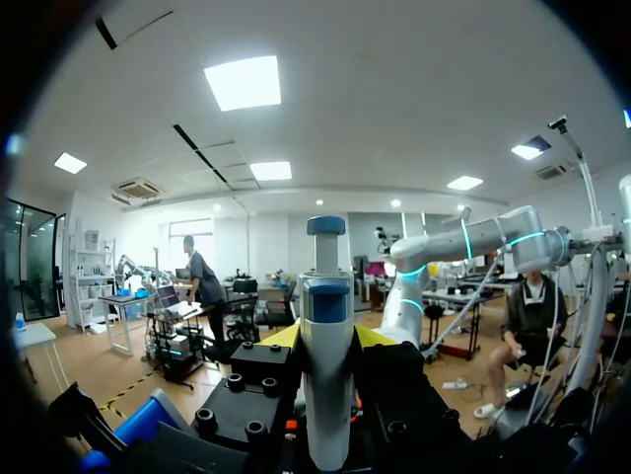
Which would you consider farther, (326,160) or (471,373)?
(326,160)

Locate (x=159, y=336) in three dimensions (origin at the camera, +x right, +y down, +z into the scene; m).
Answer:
(-2.006, 1.075, 1.759)

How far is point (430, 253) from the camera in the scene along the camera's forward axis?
55.7 centimetres

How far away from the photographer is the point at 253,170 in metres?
2.892

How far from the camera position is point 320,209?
516.6 cm

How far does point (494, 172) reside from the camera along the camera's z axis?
9.177 ft

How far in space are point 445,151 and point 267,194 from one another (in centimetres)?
314.6

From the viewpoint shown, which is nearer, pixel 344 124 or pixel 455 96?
pixel 455 96

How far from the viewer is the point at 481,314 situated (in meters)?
3.101

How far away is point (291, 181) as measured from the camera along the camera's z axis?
140.56 inches

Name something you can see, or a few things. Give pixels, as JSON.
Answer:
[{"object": "white pipette", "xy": [325, 395]}]

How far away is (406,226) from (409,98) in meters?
4.720

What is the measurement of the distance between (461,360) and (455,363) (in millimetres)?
112

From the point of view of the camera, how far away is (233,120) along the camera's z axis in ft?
5.646

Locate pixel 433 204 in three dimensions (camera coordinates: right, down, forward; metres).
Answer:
(2.838, -1.110, 4.928)

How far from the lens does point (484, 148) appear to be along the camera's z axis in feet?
6.976

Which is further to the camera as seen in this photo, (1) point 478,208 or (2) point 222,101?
(1) point 478,208

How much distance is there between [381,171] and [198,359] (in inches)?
152.69
